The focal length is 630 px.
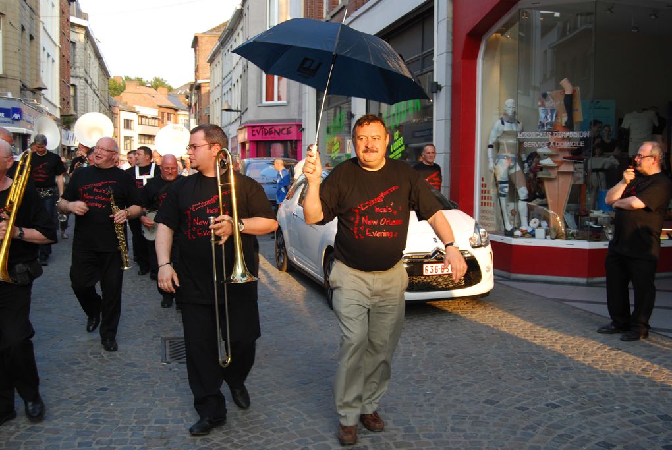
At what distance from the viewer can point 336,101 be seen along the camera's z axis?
62.6ft

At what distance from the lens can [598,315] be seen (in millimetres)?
7066

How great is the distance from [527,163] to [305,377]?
643cm

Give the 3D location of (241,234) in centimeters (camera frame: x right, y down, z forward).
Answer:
(-61, 6, 404)

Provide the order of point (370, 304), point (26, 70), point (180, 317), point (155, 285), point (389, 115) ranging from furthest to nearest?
point (26, 70), point (389, 115), point (155, 285), point (180, 317), point (370, 304)

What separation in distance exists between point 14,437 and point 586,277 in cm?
756

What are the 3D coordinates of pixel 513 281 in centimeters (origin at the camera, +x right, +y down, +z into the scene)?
(260, 83, 922)

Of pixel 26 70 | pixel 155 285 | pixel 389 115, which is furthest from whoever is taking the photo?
pixel 26 70

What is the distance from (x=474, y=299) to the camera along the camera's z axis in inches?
308

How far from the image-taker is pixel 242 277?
3.65 metres

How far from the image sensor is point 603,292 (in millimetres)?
8352

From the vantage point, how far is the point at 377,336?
387 cm

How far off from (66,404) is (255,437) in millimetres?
1489

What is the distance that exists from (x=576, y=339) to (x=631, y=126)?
6.44m

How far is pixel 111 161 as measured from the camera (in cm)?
602

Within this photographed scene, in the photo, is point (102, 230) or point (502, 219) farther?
point (502, 219)

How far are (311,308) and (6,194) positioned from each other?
13.3 feet

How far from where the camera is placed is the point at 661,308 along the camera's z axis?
748cm

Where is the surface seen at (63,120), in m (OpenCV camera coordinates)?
(-17.76, -6.83, 41.06)

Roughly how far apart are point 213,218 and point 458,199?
8.17 metres

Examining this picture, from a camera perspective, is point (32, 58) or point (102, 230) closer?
point (102, 230)

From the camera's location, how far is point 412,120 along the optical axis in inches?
543

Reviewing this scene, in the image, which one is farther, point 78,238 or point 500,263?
point 500,263
